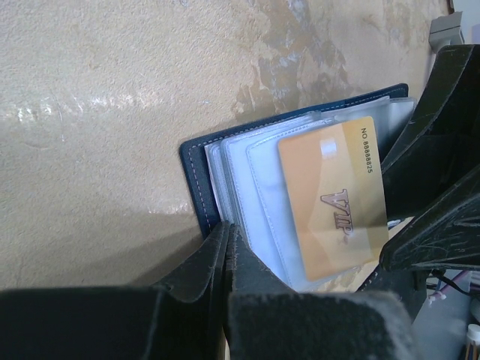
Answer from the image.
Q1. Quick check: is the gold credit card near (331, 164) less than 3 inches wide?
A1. yep

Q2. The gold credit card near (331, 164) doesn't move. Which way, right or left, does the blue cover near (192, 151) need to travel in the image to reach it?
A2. right

